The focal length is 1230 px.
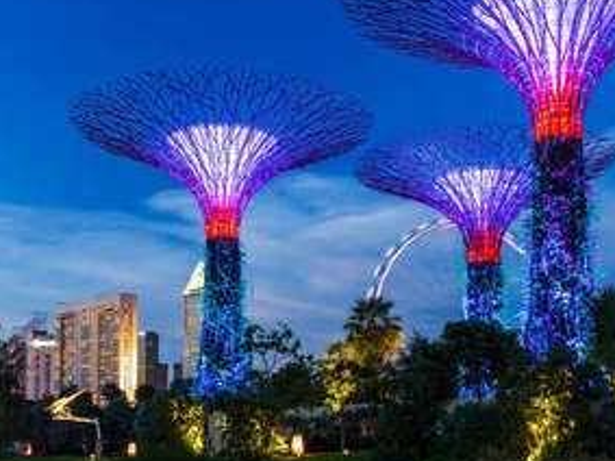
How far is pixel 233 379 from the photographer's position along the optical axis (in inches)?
1798

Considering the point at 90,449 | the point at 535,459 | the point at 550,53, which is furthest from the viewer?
the point at 90,449

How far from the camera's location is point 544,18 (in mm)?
29927

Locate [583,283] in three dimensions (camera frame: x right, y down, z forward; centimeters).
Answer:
(705, 136, 3145)

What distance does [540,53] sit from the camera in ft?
100

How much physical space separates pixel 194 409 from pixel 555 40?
20240mm

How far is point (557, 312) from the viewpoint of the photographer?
31681 mm

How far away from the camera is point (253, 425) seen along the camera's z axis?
37553mm

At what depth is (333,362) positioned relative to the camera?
48.1 metres

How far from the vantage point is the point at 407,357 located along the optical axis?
33.7 meters

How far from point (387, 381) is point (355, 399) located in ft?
39.4

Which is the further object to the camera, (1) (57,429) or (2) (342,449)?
(1) (57,429)

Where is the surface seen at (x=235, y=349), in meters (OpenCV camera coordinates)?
(-2.67, 4.40, 45.67)

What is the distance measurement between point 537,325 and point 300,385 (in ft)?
40.0

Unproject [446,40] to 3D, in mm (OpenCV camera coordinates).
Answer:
(3471, -4747, 30726)

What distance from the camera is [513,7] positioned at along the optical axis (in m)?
29.6

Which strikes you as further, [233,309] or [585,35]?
[233,309]

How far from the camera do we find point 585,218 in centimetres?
3192

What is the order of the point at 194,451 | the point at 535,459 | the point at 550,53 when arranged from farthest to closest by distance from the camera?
the point at 194,451 → the point at 550,53 → the point at 535,459

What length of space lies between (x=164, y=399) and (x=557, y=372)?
23.4 m

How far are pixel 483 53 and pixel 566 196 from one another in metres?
4.24

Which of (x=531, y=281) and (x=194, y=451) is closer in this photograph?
(x=531, y=281)

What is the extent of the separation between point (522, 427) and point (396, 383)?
216 inches
